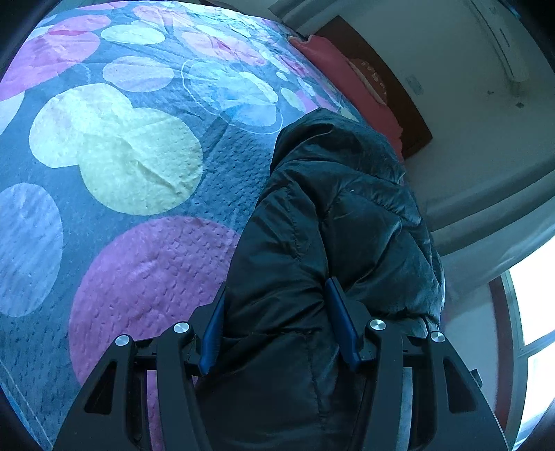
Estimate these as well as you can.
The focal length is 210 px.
Which is more close to camera, point <178, 170> or point <414, 318>?

Point <414, 318>.

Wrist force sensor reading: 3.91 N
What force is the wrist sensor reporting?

The wrist sensor is reporting 3.91 N.

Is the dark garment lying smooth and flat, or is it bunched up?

It is bunched up and wrinkled.

Distance of the bedspread @ <138, 243> relative to point <117, 233>?

15 millimetres.

closest to cam between the black puffer jacket @ <330, 226> and the red pillow @ <343, 83>?

The black puffer jacket.

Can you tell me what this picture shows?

A two-fingered gripper is at a dark, shiny piece of clothing on a bed with a blue, circle-patterned cover, with a red pillow and a window in the background.

